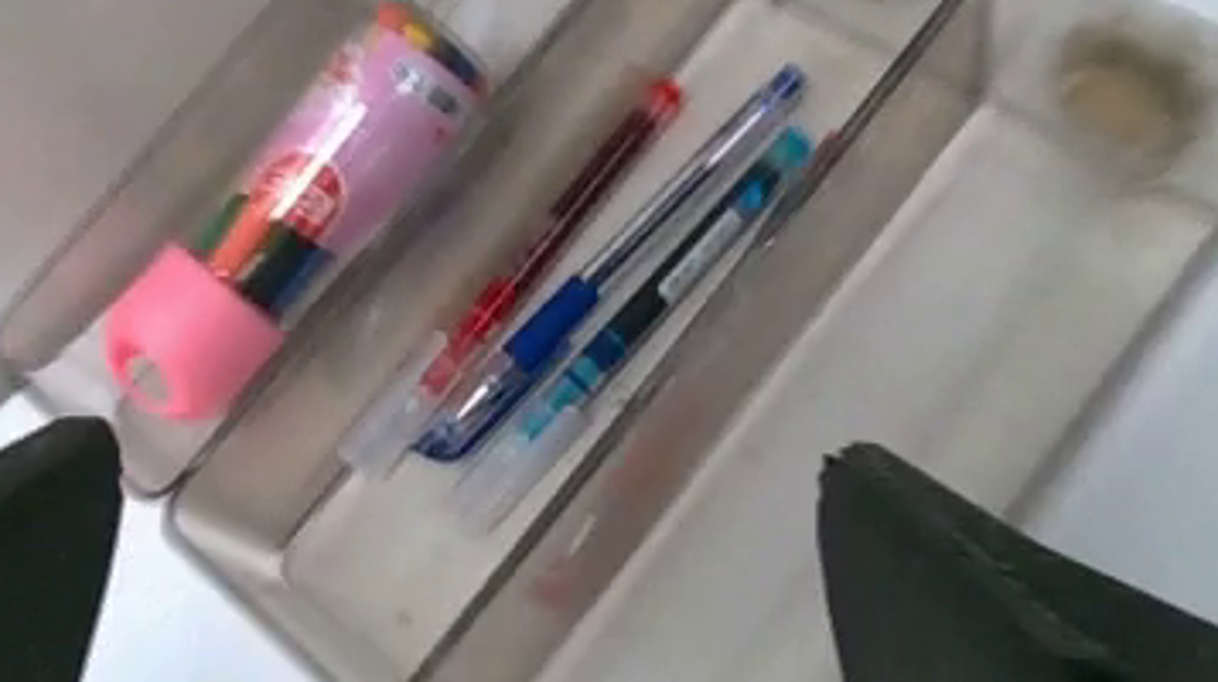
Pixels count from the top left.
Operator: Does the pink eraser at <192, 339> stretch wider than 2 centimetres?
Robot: Yep
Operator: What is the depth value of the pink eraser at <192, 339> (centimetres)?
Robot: 36.0 centimetres
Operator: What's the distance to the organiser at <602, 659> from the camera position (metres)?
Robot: 0.334 metres
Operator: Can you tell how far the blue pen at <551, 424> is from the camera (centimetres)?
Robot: 35.8 centimetres
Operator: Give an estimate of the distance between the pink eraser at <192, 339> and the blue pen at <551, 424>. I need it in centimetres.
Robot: 9.9 centimetres
